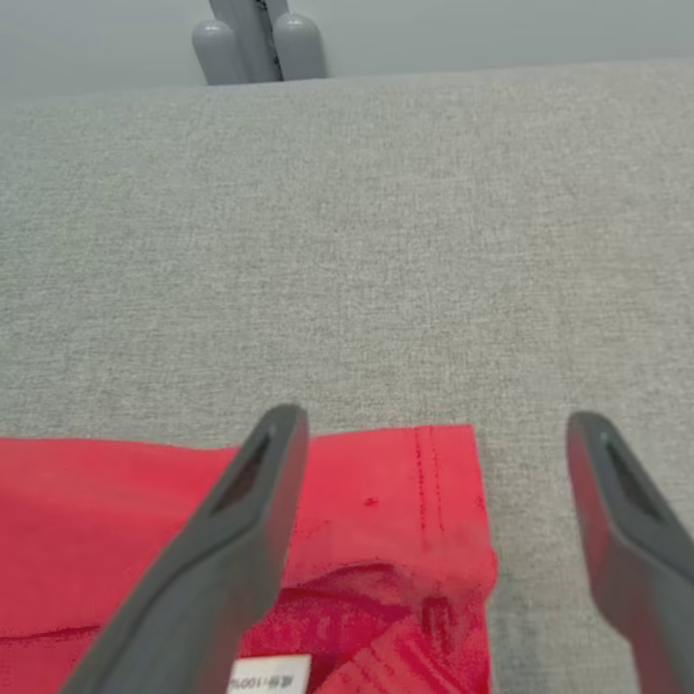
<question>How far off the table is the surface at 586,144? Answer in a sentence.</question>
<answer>Measured up from the table, the surface at 586,144 is at 0.0 centimetres.</answer>
